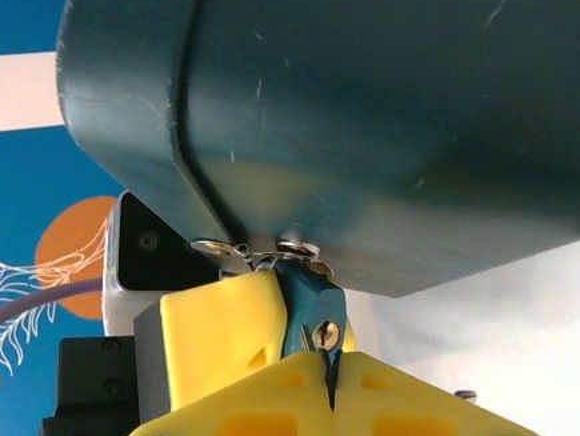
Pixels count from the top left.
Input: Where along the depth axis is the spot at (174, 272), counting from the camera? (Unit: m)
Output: It's about 0.219 metres away.
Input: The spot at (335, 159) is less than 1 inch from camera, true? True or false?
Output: False.
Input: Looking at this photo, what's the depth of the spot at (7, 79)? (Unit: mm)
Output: Close to 735 millimetres.
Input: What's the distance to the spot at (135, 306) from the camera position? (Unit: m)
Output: Maybe 0.211 metres.
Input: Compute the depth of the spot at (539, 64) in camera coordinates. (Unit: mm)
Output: Roughly 58 millimetres.
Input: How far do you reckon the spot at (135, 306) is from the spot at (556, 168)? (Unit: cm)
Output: About 18.2 centimetres apart.
